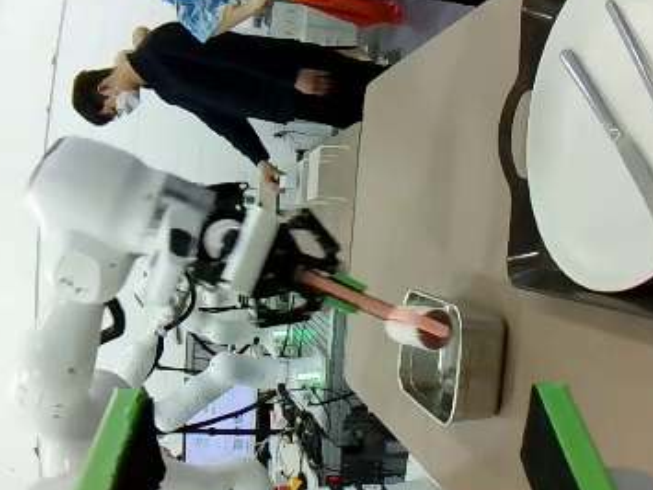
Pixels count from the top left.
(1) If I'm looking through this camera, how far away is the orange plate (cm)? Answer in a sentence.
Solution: I don't see any orange plate in this image.
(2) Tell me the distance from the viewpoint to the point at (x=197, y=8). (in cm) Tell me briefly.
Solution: Estimated at 196 centimeters.
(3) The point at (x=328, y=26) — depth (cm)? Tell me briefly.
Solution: 413 centimeters.
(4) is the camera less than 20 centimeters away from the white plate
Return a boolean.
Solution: false
